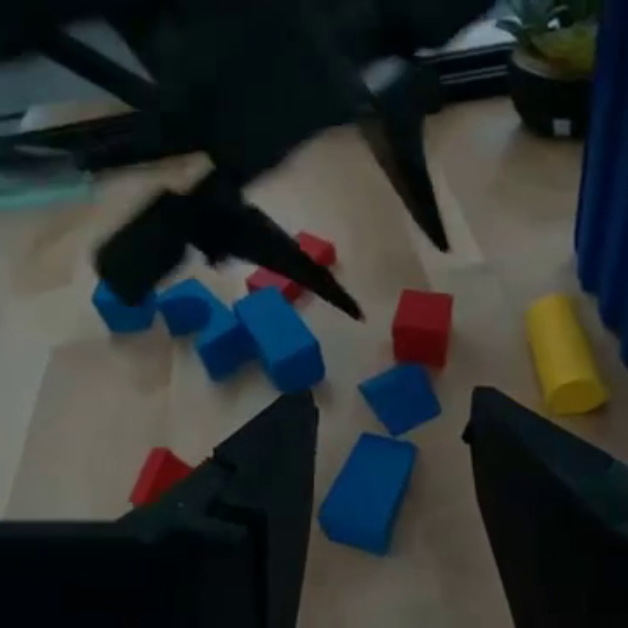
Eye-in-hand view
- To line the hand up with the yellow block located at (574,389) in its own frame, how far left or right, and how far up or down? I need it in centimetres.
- Right: 11.2 cm; down: 7.9 cm.
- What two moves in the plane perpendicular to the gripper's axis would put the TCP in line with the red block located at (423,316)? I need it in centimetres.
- Right: 4.1 cm; down: 5.7 cm.
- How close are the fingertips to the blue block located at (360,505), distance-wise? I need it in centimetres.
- Approx. 16.5 cm.
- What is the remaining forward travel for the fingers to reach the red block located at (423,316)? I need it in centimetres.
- Approx. 20.4 cm.
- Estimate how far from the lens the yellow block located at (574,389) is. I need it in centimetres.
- Approx. 28.5 cm.
